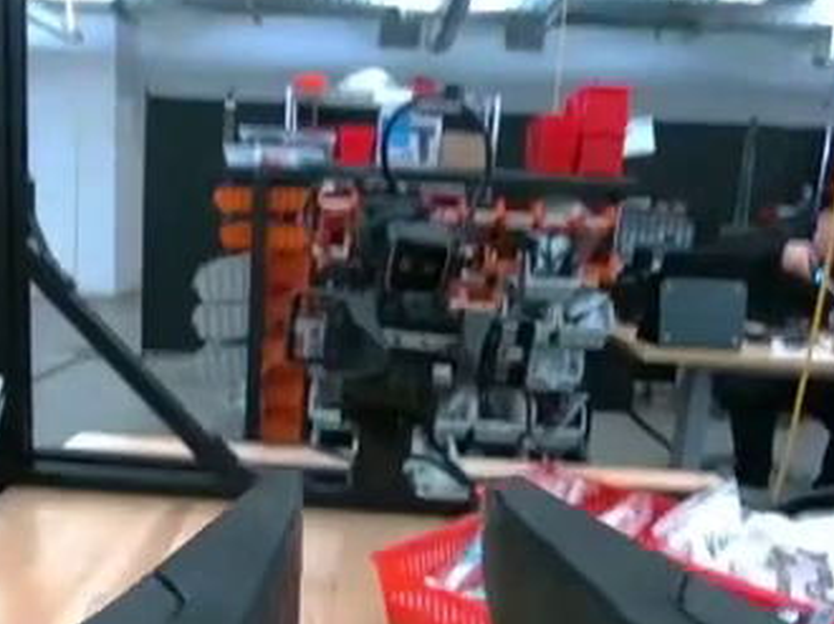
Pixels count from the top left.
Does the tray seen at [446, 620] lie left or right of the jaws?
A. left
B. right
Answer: B
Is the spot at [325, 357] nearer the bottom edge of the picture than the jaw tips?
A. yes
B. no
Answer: B
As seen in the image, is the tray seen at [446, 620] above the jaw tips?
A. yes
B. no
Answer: B
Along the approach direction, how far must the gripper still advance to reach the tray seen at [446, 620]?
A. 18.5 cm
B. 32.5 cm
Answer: B
